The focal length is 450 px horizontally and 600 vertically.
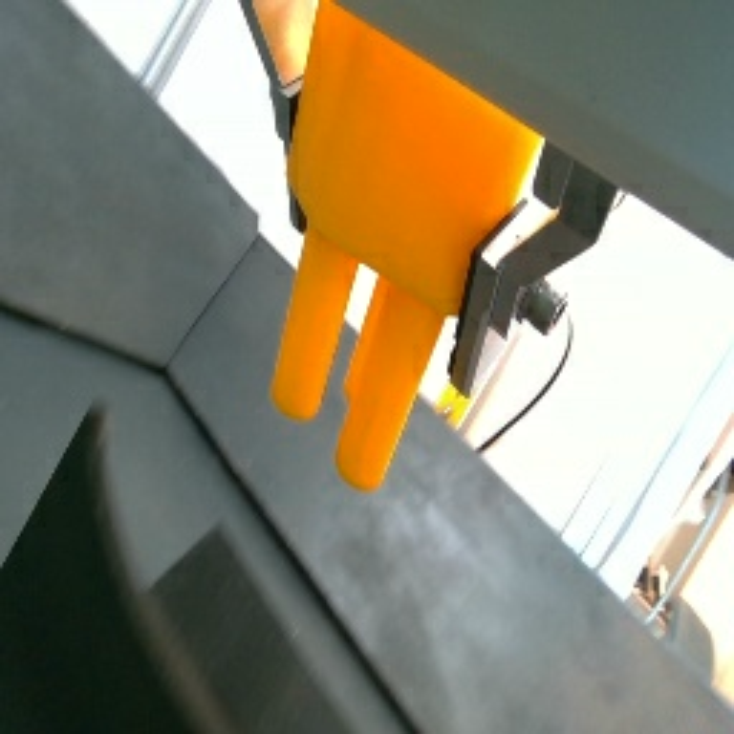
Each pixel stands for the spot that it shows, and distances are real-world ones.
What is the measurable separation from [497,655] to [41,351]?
373 millimetres

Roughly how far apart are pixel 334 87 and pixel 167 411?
315mm

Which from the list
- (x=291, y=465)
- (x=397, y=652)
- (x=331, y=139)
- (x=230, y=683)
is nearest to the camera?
(x=331, y=139)

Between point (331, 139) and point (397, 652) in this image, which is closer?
point (331, 139)

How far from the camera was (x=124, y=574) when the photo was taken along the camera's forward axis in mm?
132

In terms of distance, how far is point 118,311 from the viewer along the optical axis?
394 mm

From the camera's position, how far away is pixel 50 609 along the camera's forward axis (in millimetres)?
139

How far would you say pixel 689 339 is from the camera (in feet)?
1.569

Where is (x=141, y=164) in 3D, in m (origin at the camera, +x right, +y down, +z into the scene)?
(-0.208, -0.148, 0.428)

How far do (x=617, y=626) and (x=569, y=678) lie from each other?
2.64 inches

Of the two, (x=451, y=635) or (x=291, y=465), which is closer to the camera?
(x=451, y=635)

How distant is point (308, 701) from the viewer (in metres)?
0.201

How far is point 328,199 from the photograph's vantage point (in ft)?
0.541

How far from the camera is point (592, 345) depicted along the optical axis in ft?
1.724

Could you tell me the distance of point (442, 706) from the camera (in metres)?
0.311

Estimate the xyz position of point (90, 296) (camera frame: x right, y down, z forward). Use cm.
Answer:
(-22.2, -4.6, 36.9)

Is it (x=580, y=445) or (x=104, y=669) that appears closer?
(x=104, y=669)

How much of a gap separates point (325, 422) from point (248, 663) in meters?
0.241

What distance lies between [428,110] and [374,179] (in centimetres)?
2.5

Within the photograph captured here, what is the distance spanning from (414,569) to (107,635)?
0.897 feet

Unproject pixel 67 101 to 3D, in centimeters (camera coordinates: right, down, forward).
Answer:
(-23.7, -16.4, 36.1)

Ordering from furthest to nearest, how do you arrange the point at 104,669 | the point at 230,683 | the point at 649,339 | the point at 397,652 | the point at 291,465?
the point at 649,339 > the point at 291,465 > the point at 397,652 > the point at 230,683 > the point at 104,669

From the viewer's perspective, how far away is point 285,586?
0.332 meters
